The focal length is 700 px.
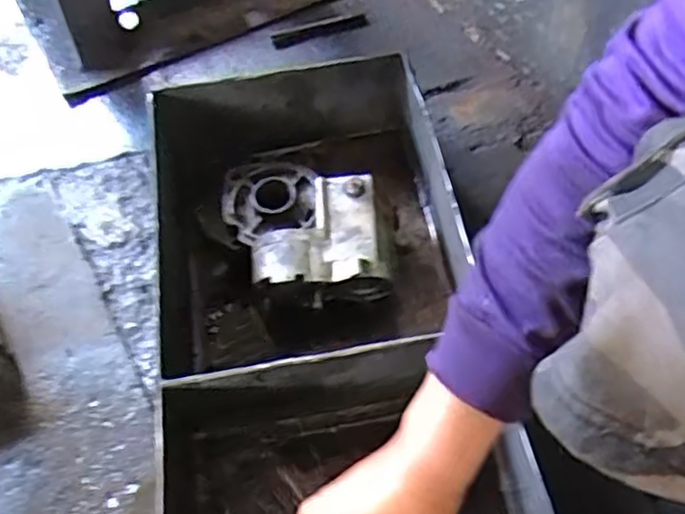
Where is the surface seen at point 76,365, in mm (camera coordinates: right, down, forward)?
(-265, 108, 687)

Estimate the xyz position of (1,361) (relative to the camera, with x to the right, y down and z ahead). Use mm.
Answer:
(-331, 101, 666)

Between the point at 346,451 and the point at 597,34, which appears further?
the point at 597,34

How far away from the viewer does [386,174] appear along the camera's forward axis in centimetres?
75.7

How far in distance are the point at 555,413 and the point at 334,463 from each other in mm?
373

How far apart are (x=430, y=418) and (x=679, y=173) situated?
22.7 cm

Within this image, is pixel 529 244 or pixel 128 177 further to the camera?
pixel 128 177

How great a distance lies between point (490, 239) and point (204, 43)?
657 millimetres

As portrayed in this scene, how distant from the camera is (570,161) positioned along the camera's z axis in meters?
0.361

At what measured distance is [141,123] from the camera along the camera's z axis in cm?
84.4

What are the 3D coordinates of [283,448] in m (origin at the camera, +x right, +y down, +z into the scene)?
(-0.053, 0.170, 0.619)

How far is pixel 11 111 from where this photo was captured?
0.904 meters

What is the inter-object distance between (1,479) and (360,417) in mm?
333

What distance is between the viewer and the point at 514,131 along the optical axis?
81.5 cm

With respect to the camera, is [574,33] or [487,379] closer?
[487,379]

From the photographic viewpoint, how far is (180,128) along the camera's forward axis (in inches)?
29.30

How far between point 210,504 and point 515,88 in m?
0.585

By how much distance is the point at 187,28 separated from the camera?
37.53 inches

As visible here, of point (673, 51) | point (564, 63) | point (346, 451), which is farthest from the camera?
point (564, 63)

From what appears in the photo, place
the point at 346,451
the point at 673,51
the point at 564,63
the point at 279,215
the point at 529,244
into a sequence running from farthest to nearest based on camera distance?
1. the point at 564,63
2. the point at 279,215
3. the point at 346,451
4. the point at 529,244
5. the point at 673,51

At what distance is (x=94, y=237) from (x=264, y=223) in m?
0.212

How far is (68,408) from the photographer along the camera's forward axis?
2.178 feet

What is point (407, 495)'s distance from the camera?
1.310ft
